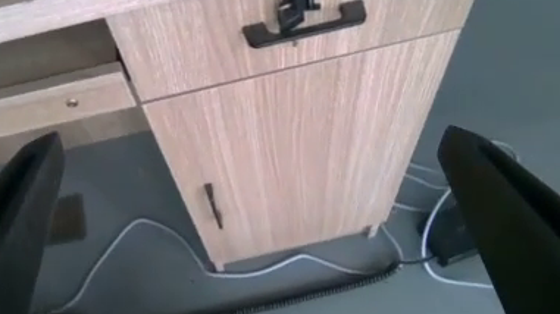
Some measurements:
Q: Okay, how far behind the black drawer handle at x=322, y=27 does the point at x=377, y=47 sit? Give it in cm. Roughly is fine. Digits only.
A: 7
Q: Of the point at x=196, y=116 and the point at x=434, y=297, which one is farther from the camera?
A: point at x=434, y=297
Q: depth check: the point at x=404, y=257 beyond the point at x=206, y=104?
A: Yes
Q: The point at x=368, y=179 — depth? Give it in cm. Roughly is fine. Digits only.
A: 73
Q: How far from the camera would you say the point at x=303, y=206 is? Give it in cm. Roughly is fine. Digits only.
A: 75
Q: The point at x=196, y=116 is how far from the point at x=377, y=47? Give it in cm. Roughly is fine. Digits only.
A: 19
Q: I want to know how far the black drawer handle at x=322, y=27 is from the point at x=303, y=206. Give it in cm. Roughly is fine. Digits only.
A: 38
